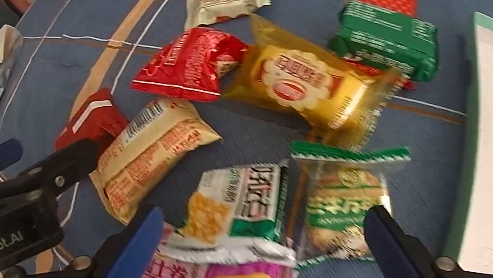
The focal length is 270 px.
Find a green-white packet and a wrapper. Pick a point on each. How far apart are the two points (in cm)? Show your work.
Green-white packet: at (345, 182), depth: about 13.6 cm
Wrapper: at (286, 74), depth: about 15.4 cm
Difference across the image: about 6.6 cm
Depth difference = 15.4 - 13.6 = 1.8 cm
Straight-line distance = sqrt(difference across the image^2 + depth difference^2) = sqrt(6.6^2 + 1.8^2) = 6.8 cm
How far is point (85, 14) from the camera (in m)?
0.299
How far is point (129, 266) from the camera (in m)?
0.073
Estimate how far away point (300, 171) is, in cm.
17.8
